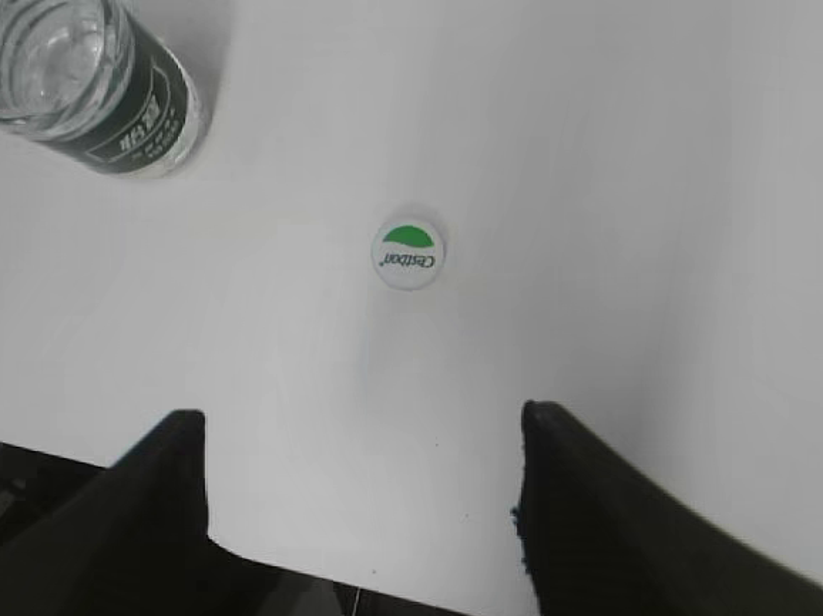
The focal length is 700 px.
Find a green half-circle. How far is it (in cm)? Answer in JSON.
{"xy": [409, 235], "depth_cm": 29.6}
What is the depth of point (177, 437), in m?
0.104
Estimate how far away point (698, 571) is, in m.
0.072
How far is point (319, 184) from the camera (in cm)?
31.3
